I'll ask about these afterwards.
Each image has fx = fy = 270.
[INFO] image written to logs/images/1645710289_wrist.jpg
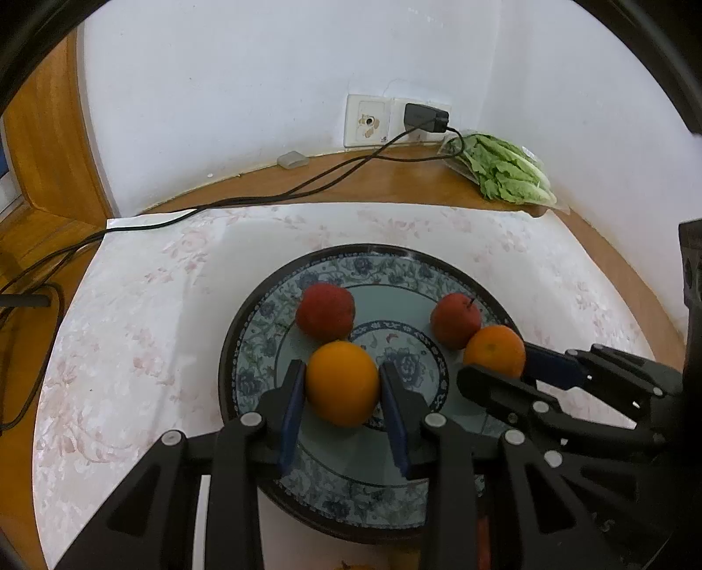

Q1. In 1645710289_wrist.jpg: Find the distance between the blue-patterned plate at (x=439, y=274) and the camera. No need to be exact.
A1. 178 millimeters

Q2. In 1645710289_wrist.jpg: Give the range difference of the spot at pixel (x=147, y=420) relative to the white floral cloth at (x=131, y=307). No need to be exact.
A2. -44 millimeters

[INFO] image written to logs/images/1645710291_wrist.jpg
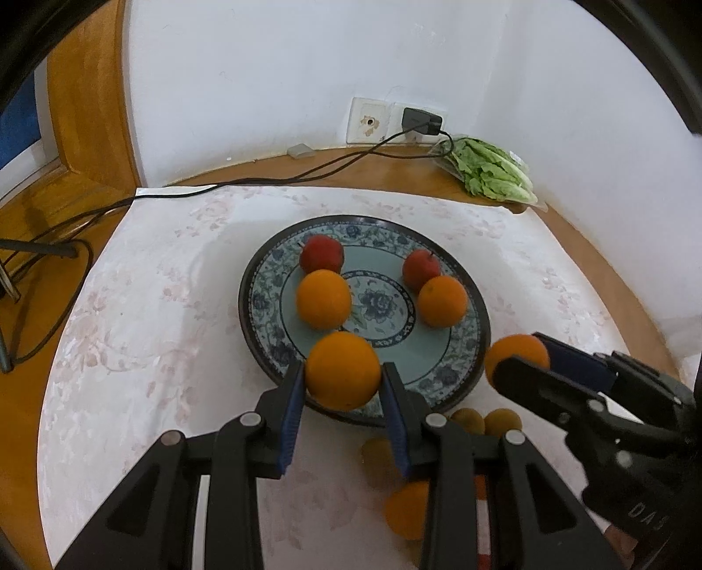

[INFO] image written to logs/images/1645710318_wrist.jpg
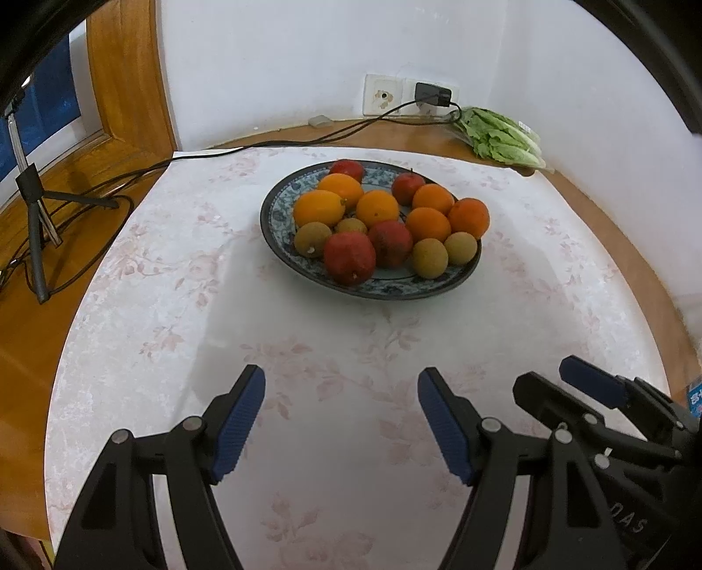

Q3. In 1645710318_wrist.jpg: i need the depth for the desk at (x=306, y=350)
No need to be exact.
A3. 148 millimeters

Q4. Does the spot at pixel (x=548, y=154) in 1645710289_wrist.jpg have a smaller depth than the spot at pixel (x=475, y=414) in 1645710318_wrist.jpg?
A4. no

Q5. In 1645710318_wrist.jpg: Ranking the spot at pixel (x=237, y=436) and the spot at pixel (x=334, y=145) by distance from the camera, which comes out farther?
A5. the spot at pixel (x=334, y=145)

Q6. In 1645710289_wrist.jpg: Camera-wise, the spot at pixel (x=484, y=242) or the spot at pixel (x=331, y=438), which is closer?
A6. the spot at pixel (x=331, y=438)

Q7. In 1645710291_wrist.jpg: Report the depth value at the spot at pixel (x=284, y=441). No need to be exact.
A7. 74 millimeters

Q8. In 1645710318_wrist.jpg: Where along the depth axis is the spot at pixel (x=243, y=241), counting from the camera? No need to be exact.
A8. 197 millimeters

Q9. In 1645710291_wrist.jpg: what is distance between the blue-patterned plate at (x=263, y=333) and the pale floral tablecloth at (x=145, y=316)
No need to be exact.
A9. 95 millimeters

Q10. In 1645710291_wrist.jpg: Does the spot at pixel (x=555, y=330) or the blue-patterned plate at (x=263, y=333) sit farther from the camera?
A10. the spot at pixel (x=555, y=330)

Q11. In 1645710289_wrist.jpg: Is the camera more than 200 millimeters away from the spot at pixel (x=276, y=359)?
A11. no

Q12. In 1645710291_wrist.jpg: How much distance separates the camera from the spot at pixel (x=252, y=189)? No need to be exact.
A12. 284 millimeters

